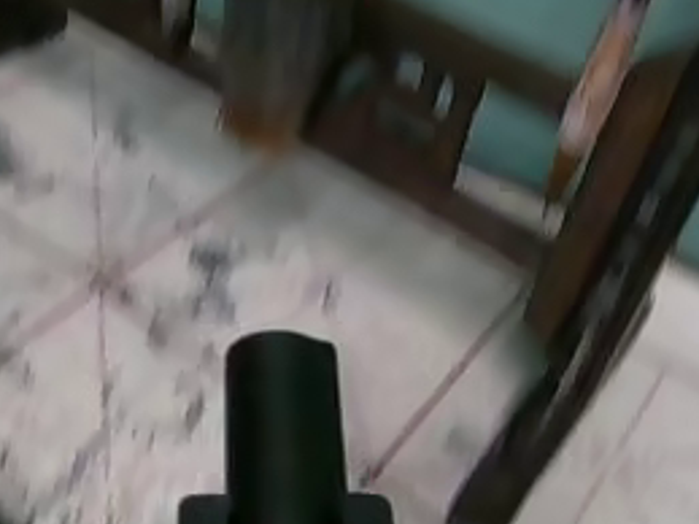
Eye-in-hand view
camera to pixel (697, 384) distance pls
I need it in cm. Format: JSON -> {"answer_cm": 30.9}
camera to the marker at (284, 460) distance pls
I need it in cm. Format: JSON -> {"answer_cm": 16.3}
camera to pixel (144, 465) distance pls
I need it in cm. Format: JSON -> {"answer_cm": 25.5}
camera to pixel (306, 433) distance pls
I need it in cm. Format: JSON -> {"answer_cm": 16.6}
camera to pixel (692, 433) distance pls
I need it in cm. Format: JSON -> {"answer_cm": 29.5}
